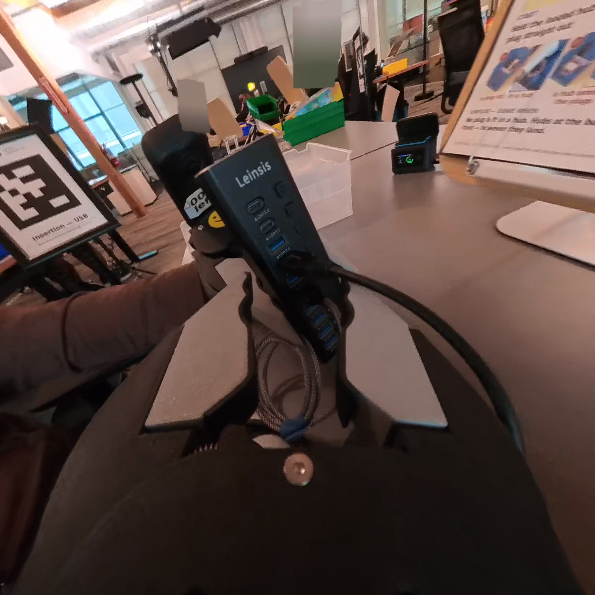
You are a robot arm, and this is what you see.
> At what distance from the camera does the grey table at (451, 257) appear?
Roughly 28.9 centimetres.
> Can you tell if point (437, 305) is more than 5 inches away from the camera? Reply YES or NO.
YES
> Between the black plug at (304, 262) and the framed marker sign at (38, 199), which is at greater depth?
I'd go with the framed marker sign.
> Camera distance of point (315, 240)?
Approximately 14.9 centimetres.
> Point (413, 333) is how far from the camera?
Roughly 9.1 centimetres.
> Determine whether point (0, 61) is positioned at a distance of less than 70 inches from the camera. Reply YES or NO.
NO
